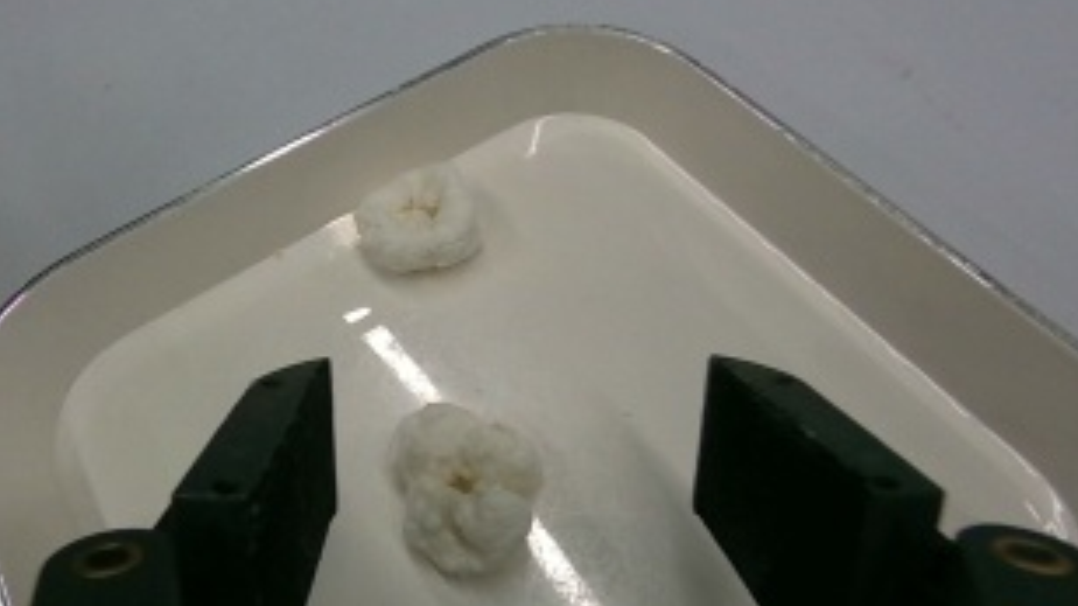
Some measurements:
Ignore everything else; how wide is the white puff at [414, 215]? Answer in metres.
I'd put it at 0.022 m.
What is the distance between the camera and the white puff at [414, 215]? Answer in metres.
0.147 m from the camera.
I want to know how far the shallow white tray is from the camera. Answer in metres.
About 0.148 m from the camera.
